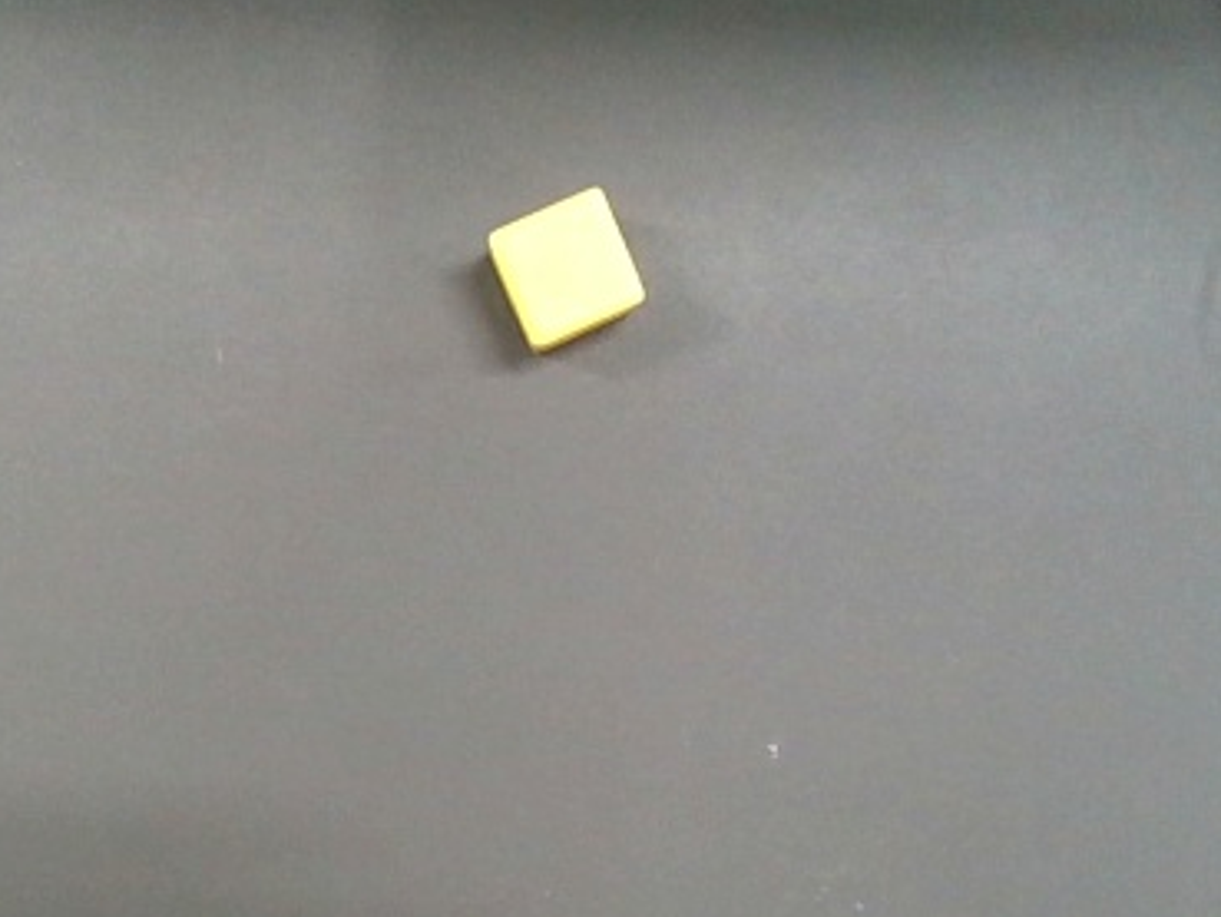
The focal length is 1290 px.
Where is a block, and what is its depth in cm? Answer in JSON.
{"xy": [564, 263], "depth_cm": 51.6}
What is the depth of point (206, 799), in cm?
61.5
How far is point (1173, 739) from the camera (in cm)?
58.1
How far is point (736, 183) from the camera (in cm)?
56.0
